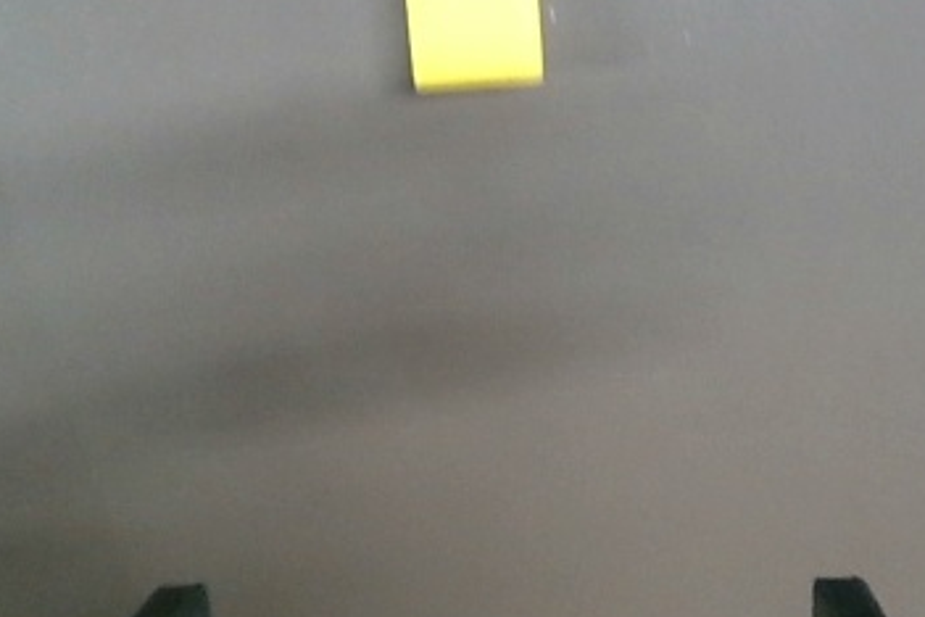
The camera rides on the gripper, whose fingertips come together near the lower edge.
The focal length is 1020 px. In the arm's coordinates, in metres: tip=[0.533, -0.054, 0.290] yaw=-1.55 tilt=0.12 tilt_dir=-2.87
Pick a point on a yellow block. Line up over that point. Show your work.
Yellow block: at (473, 1)
Spot straight below the gripper: (529, 213)
Offset right in the picture ≈ -0.019 m
Offset up in the picture ≈ 0.091 m
Picture right, in the arm's axes = (cos(yaw), sin(yaw)) = (cos(-1.55), sin(-1.55)) = (0.021, -1.000)
Picture up, in the arm's axes = (-sin(yaw), cos(yaw)) = (1.000, 0.021)
Move = offset right * picture right + offset up * picture up = -0.019 * (0.021, -1.000) + 0.091 * (1.000, 0.021) = (0.091, 0.021) m
Goal = tip + move = (0.533, -0.054) + (0.091, 0.021) = (0.624, -0.033) m
Length of the move = sqrt(0.091^2 + 0.021^2) = 0.093 m
Lined up to begin with (within 0.02 m)? 0.093 >= 0.02, so no
